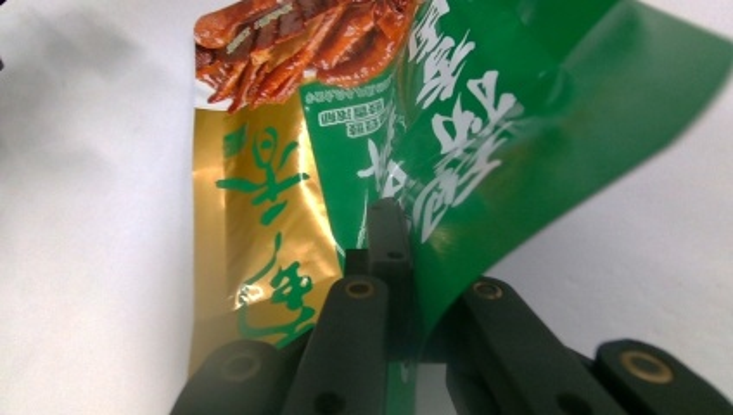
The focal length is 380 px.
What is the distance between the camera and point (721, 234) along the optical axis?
11.0 cm

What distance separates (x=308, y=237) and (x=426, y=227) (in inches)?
1.85

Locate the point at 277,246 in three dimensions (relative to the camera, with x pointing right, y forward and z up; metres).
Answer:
(-0.029, 0.126, -0.013)

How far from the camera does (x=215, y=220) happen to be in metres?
0.154

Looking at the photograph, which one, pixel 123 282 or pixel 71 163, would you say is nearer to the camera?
pixel 123 282

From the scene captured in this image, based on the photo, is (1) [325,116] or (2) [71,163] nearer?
(1) [325,116]

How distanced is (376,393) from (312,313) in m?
0.061

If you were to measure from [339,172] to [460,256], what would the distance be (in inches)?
2.72

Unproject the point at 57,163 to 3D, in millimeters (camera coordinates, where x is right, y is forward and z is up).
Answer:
(-170, 206, 24)

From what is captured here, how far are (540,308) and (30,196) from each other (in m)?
0.254

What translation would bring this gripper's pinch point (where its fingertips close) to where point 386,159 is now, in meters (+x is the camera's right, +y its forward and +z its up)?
(-0.001, 0.023, 0.023)

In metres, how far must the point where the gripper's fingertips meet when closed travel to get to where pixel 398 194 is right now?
0.013

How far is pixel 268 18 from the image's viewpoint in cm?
19.1

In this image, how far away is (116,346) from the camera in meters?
0.152

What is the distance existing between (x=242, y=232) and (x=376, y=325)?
9.5 cm

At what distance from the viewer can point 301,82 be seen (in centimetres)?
16.4

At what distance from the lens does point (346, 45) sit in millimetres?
167

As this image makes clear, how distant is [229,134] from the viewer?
16.9 centimetres

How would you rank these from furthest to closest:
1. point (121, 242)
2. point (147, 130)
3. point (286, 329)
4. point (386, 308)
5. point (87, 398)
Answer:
point (147, 130), point (121, 242), point (87, 398), point (286, 329), point (386, 308)

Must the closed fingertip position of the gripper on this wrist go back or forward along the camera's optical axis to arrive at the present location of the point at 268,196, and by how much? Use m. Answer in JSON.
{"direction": "forward", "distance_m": 0.036}

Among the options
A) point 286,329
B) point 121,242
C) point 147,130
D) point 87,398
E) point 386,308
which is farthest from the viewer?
point 147,130

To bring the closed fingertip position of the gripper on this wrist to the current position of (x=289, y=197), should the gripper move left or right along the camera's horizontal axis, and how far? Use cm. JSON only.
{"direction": "left", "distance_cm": 3.6}

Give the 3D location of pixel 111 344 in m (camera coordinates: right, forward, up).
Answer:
(-0.104, 0.153, -0.057)

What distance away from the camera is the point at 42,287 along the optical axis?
0.174 m

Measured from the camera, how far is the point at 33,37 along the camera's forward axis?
0.871ft

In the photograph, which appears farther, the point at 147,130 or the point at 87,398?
the point at 147,130

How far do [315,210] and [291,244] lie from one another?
14 mm
